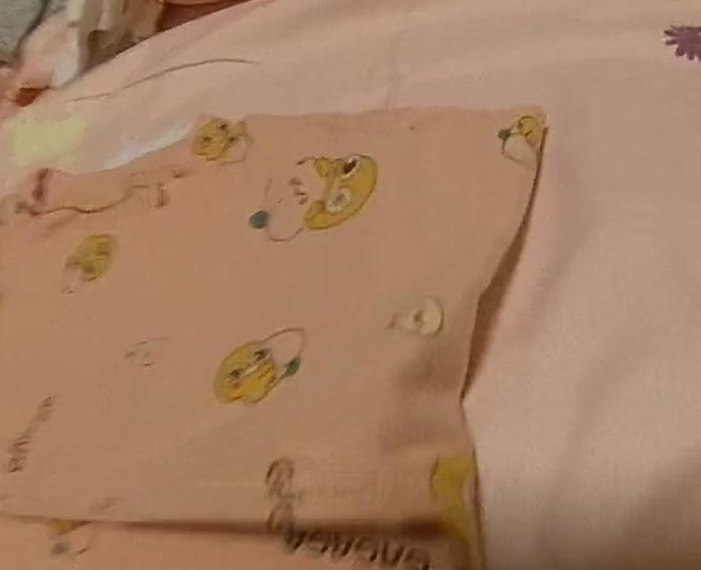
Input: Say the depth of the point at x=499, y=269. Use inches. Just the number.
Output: 6.5
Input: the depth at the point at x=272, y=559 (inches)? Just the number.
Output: 5.0
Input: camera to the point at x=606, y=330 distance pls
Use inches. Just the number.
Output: 5.6
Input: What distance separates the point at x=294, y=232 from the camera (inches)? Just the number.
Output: 8.0
